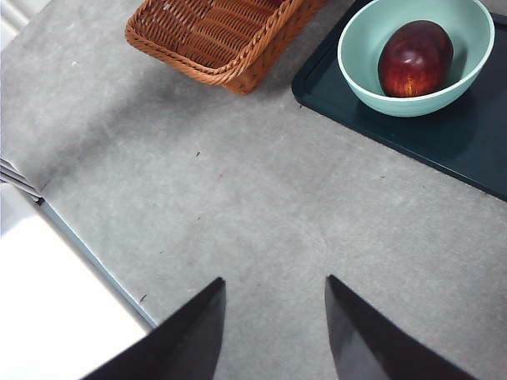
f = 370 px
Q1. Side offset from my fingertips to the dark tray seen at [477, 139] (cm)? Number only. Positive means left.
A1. -16.9

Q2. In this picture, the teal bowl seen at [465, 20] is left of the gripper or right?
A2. right

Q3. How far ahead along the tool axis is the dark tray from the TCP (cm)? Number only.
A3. 20.7

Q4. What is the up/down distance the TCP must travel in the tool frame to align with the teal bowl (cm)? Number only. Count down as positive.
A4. -9.7

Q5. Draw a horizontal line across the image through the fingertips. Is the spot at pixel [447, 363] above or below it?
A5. below

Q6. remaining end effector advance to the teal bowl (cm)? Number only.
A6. 24.2

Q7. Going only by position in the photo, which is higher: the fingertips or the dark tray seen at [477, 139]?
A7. the dark tray seen at [477, 139]

